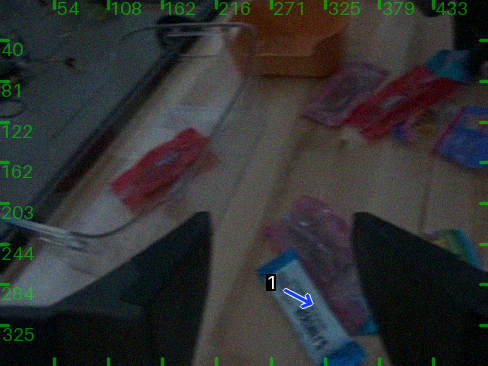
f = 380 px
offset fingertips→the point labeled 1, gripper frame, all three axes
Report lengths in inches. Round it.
1 inch right, 5 inches down and 5 inches forward.
